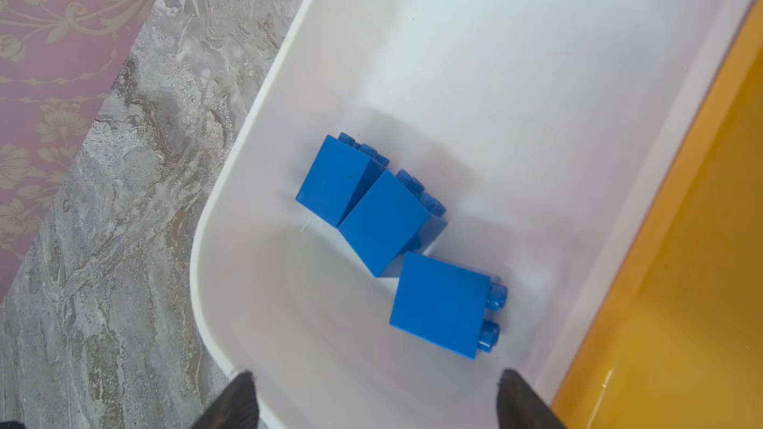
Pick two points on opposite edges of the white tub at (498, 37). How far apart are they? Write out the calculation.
Actual span ≈ 16.1 cm
Opposite edges: (277, 56), (635, 232)
Apparent span = sqrt((635 - 277)^2 + (232 - 56)^2) = 399 px
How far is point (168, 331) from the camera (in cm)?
27.0
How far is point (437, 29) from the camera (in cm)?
21.5
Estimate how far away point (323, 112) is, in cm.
21.4
